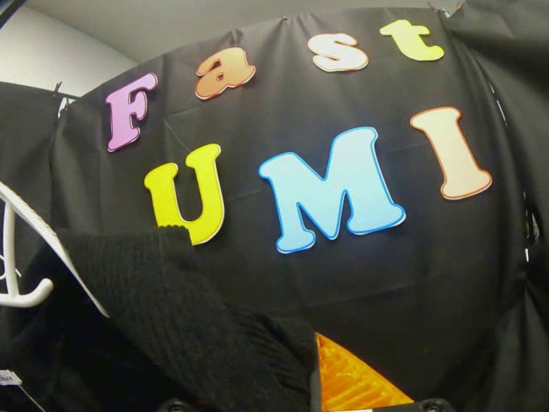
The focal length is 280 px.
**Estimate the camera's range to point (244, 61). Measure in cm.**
It's 81.9 cm away.

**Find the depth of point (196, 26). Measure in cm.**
Roughly 189.5 cm.

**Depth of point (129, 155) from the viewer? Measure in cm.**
Around 83.3 cm.

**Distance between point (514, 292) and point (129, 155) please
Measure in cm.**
Roughly 133.1 cm.

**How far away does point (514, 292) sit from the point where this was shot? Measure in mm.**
Depth: 501 mm.

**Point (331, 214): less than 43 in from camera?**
yes

